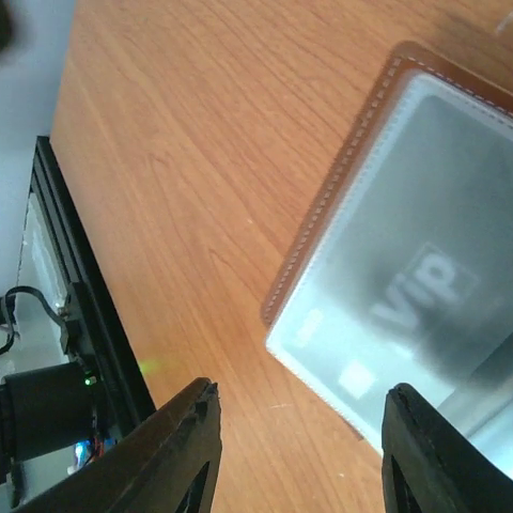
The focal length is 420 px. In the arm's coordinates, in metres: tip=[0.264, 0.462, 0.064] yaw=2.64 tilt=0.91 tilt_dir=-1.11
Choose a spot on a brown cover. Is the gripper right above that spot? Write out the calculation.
Brown cover: pixel (410, 58)
Going straight down, the gripper lands at: (381, 371)
Gap right in the picture: about 0.000 m
Gap up in the picture: about 0.090 m
Picture right, in the arm's axes = (cos(yaw), sin(yaw)) = (cos(2.64), sin(2.64)) = (-0.877, 0.481)
Picture up, in the arm's axes = (-sin(yaw), cos(yaw)) = (-0.481, -0.877)
Move = gap right * picture right + gap up * picture up = 0.000 * (-0.877, 0.481) + 0.090 * (-0.481, -0.877) = (-0.043, -0.079) m
Target = tip + move = (0.264, 0.462) + (-0.043, -0.079) = (0.221, 0.383) m
Length of the move = sqrt((-0.043)^2 + (-0.079)^2) = 0.090 m
Lined up (within 0.02 m)? 0.090 >= 0.02, so no
